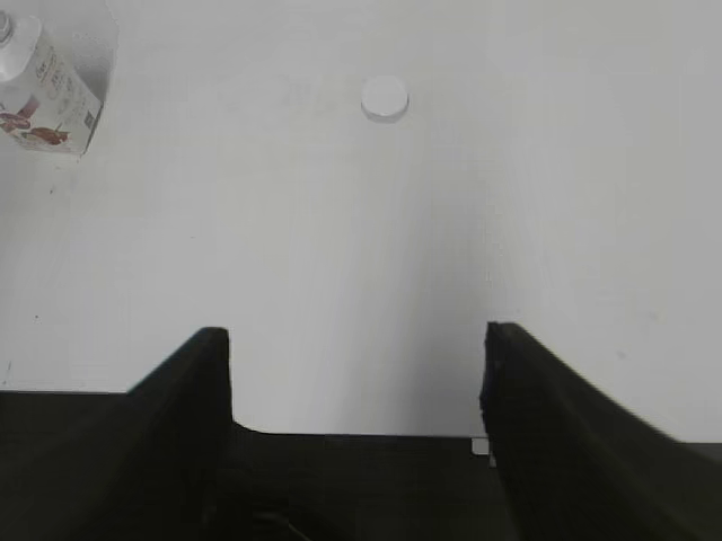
Could you estimate how far the bottle is from the camera?
Answer: 40.3 centimetres
If I want the fingers aimed exactly at the bottle, how do I shift them without going forward?
Answer: Left 21.7 centimetres, up 0.0 centimetres
